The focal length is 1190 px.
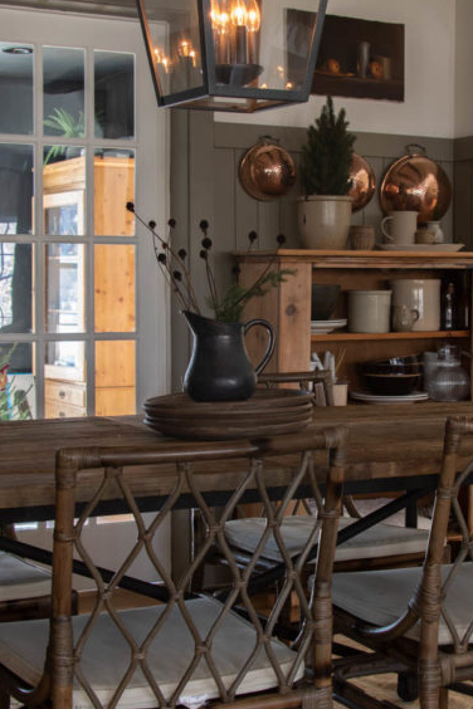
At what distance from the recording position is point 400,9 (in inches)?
195

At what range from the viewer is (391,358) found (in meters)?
4.75

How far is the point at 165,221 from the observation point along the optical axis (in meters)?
4.60

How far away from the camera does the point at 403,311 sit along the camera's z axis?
4.65m

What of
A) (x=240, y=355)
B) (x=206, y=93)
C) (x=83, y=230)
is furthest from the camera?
(x=83, y=230)

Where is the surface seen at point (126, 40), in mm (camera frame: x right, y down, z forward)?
(-424, -1211, 4603)

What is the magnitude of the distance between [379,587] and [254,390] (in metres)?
0.50

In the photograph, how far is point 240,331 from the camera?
2511 mm

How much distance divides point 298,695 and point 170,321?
9.02ft

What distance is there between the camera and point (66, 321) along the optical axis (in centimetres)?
449

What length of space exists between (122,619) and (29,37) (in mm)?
2871

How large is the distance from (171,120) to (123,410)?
44.7 inches

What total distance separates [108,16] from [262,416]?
2631mm

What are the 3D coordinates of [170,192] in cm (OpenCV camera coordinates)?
(-25, -62, 460)

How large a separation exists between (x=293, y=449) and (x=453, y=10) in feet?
12.2

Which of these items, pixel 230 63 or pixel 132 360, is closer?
pixel 230 63

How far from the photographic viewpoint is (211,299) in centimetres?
445

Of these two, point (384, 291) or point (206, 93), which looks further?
point (384, 291)

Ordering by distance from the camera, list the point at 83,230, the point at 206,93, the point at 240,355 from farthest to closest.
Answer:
1. the point at 83,230
2. the point at 240,355
3. the point at 206,93

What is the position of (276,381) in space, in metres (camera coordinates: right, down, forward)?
(0.11, 0.07, 3.22)

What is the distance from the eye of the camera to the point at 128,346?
181 inches

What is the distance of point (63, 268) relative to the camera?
4.50 m
